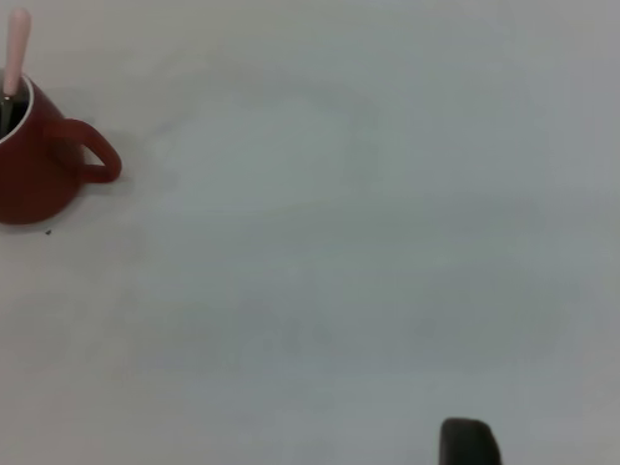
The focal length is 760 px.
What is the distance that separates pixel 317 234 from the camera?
570 millimetres

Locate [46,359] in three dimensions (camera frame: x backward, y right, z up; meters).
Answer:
(-0.533, -0.182, -0.089)

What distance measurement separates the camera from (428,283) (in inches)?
21.26

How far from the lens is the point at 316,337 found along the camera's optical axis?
525 millimetres

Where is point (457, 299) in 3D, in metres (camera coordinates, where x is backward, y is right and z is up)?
(-0.532, 0.104, -0.048)

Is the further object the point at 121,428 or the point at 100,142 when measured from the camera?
the point at 100,142

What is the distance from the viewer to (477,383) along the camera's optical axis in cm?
49.7

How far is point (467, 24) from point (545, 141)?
14.3cm

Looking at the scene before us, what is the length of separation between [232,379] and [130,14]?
14.89 inches

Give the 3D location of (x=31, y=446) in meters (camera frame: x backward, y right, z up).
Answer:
(-0.499, -0.181, -0.140)

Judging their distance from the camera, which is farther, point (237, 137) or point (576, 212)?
point (237, 137)

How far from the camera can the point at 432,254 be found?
0.553 metres

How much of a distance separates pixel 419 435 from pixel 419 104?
0.281 metres

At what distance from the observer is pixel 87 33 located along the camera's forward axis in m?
0.706

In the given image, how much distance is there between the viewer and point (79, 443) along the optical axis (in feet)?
1.635

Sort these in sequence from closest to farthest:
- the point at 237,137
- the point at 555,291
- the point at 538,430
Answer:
1. the point at 538,430
2. the point at 555,291
3. the point at 237,137

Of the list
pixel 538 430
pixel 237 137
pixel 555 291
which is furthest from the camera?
pixel 237 137

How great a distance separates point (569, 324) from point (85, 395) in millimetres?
332

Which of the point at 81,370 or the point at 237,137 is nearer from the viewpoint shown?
the point at 81,370

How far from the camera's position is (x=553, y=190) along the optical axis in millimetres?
574

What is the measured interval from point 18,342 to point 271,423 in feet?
0.629

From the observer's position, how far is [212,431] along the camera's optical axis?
0.494 metres

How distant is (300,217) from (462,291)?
135mm
